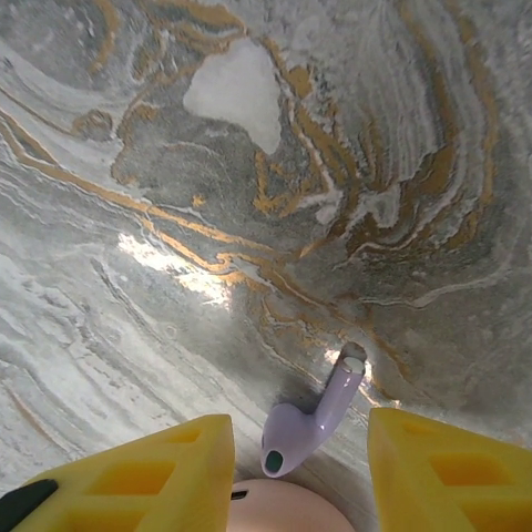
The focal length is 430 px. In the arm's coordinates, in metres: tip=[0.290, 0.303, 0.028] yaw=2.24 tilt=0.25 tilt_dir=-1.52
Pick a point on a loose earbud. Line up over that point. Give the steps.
Loose earbud: pixel (310, 419)
Where the gripper would land: (310, 396)
Error right in the image ≈ 0.000 m
Error up in the image ≈ -0.006 m
Image right, in the arm's axes = (cos(yaw), sin(yaw)) = (cos(2.24), sin(2.24)) = (-0.620, 0.784)
Image up, in the arm's axes = (-sin(yaw), cos(yaw)) = (-0.784, -0.620)
Move = error right × image right + error up × image up = 0.000 × (-0.620, 0.784) + (-0.006) × (-0.784, -0.620) = (0.005, 0.004) m
New position = tip + move = (0.290, 0.303) + (0.005, 0.004) = (0.295, 0.307) m
Length of the move = √(0.005² + 0.004²) = 0.006 m
Lined up before moving (within 0.02 m)? 0.006 < 0.02, so yes
